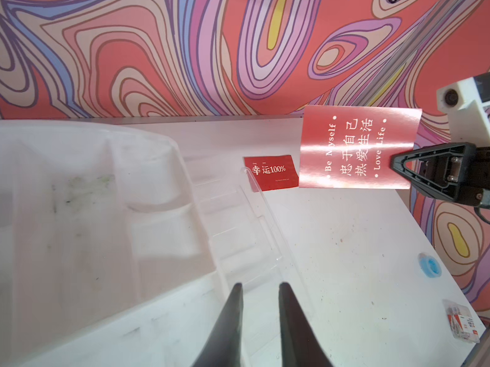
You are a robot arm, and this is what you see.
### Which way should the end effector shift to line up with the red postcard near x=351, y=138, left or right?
right

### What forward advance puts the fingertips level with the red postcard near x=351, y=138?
approx. 193 millimeters

